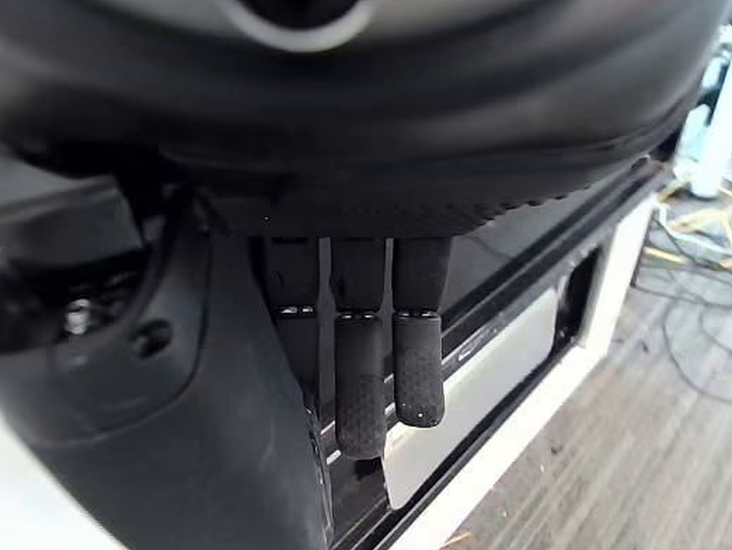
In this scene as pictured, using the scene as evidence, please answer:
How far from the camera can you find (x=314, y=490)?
85 millimetres

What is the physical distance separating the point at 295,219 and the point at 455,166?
29 mm

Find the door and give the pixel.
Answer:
(491, 345)

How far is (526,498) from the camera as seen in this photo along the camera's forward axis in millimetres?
593

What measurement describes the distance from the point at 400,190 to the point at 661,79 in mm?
38

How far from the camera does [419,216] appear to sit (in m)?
0.09

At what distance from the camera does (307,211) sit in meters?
0.07

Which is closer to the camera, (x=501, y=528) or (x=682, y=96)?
(x=682, y=96)

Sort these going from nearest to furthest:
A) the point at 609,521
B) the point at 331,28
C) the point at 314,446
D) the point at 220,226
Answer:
the point at 331,28, the point at 220,226, the point at 314,446, the point at 609,521

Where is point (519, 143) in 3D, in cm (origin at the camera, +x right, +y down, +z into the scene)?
(2.2, -1.9, 6.3)

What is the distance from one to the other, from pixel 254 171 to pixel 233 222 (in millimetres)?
12

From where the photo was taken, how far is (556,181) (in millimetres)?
71

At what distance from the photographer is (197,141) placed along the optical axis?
52 mm

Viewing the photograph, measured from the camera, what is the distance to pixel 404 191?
0.07 m

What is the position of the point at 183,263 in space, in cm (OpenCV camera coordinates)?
(-2.5, -0.2, 5.5)

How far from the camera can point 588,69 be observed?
0.184ft

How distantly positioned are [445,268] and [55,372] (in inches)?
4.68

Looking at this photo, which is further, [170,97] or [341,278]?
[341,278]
